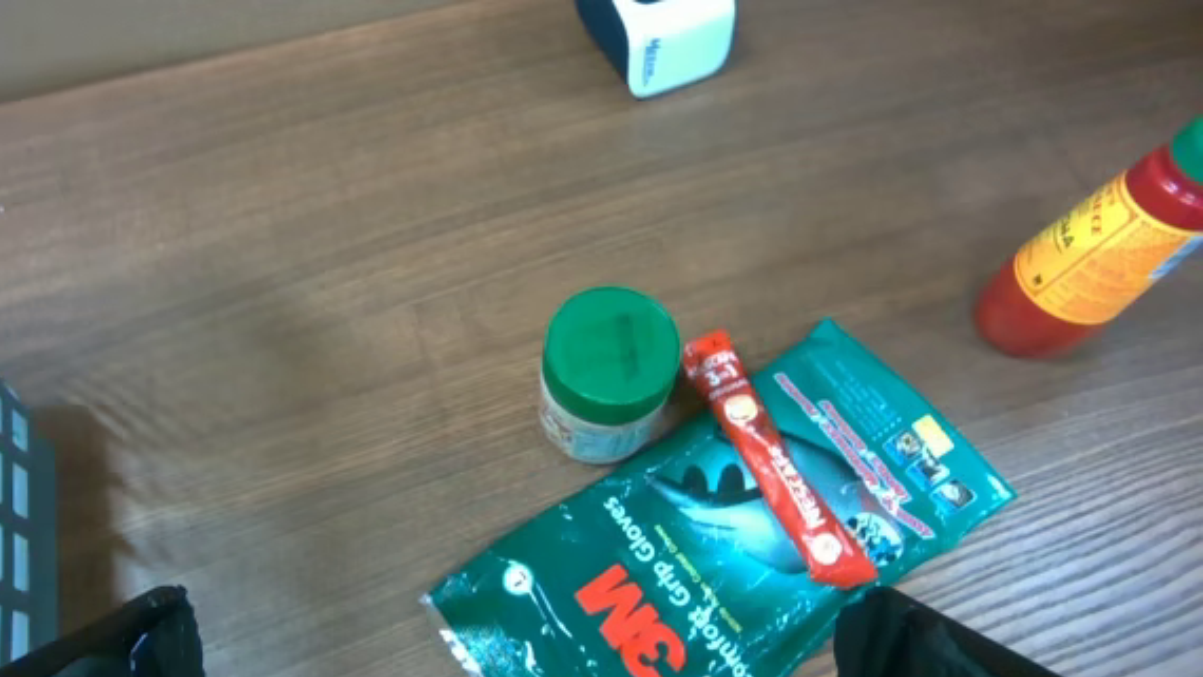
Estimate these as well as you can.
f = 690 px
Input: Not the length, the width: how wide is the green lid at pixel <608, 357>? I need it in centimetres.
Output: around 6.3 centimetres
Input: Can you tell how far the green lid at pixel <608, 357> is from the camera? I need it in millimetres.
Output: around 324 millimetres
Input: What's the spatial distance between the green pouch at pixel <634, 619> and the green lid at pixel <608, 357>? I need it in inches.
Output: around 5.1 inches
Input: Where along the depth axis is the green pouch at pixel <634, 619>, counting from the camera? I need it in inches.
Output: around 13.1 inches
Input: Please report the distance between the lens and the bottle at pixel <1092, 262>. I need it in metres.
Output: around 0.348 metres
